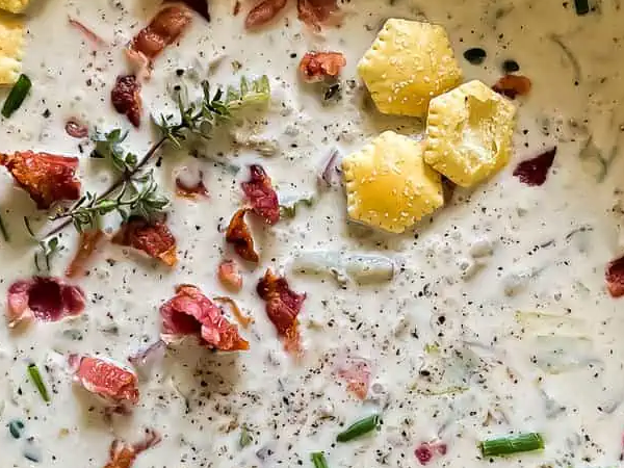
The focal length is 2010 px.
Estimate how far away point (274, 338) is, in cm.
48.2
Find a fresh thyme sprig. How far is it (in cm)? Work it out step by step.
Pixel: (140, 169)
Edges: (44, 243), (265, 77)
Span in the image = √((265 - 44)² + (243 - 77)²) = 276 px
True span ≈ 6.6 cm
Distance = focal length × true span / span in the image = 2010 × 6.6 / 276 = 48.1 cm
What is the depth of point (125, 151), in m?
0.482
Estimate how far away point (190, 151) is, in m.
0.484
